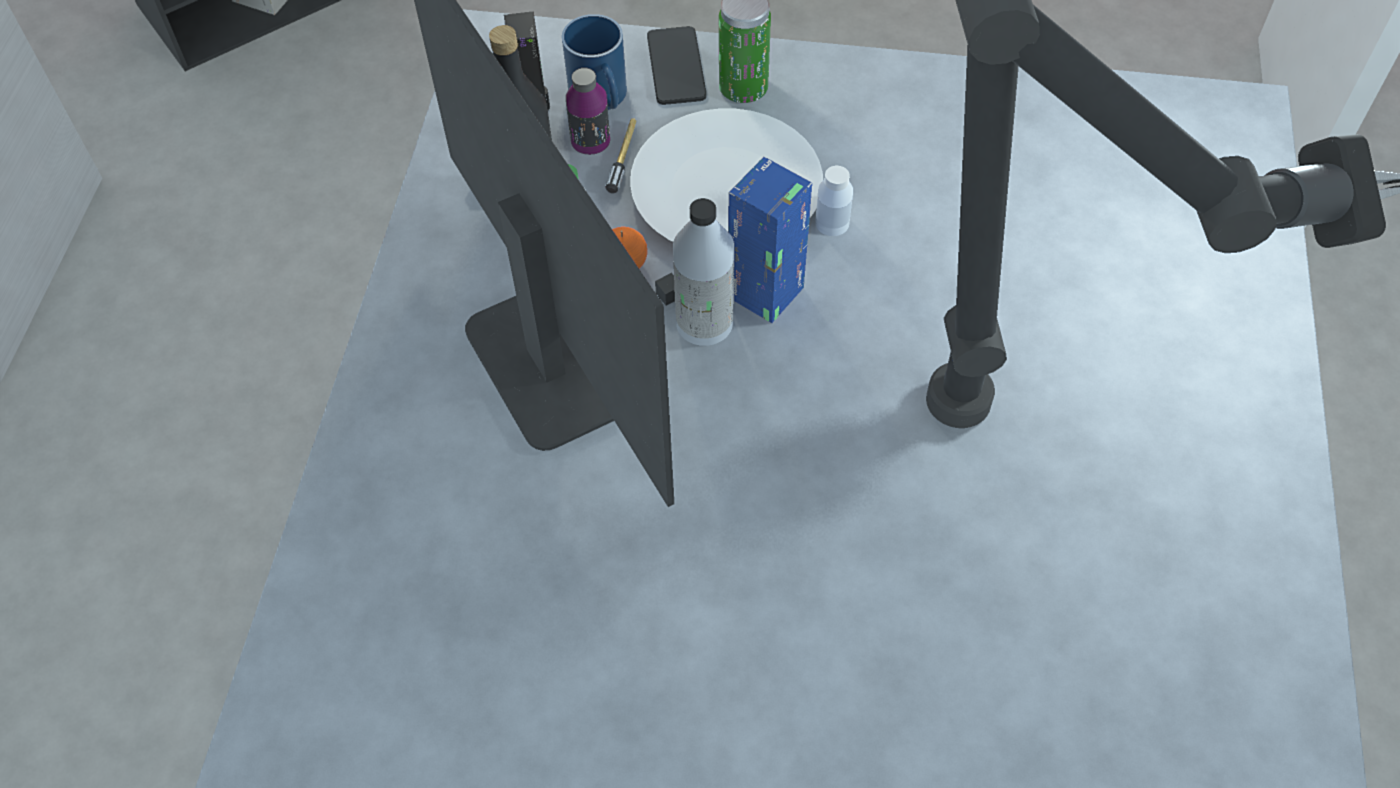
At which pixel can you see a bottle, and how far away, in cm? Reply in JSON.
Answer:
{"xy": [587, 113], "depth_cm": 182.5}

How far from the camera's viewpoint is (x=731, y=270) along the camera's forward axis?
162.8cm

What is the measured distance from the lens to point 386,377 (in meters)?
1.70

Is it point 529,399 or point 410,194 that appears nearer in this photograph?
point 529,399

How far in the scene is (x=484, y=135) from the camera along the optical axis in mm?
1527

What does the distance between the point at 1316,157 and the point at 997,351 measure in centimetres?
37.0

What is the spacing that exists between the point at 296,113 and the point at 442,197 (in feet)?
4.42

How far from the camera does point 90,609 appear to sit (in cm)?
241.0

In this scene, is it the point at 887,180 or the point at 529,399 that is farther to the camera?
the point at 887,180

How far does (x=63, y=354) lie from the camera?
8.861 ft

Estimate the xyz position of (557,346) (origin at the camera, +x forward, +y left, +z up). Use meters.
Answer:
(1.634, 0.165, 0.055)

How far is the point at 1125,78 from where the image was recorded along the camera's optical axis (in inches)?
77.01

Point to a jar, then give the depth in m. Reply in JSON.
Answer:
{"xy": [744, 49], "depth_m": 1.849}

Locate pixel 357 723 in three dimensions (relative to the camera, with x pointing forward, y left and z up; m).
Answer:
(1.463, 0.354, -0.341)

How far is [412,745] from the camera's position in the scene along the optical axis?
144.9cm

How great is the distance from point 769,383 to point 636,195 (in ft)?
1.06

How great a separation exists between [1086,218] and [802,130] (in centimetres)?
39.2

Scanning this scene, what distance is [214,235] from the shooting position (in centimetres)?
285.7
